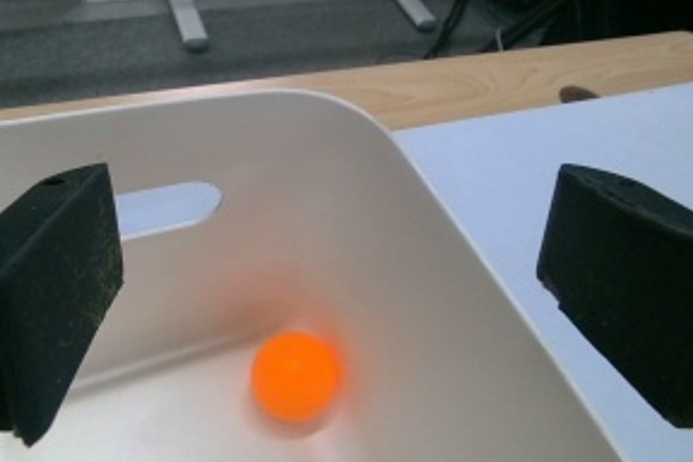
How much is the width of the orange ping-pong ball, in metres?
Somewhere near 0.040 m.
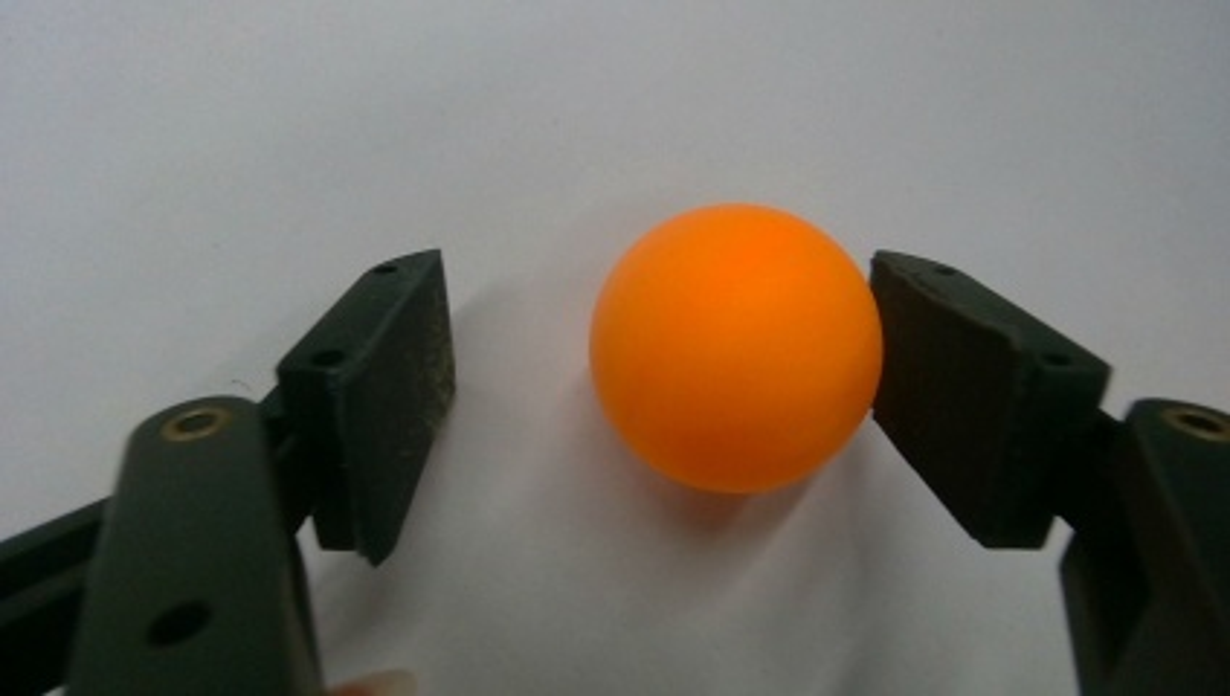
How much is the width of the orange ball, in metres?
Somewhere near 0.036 m.
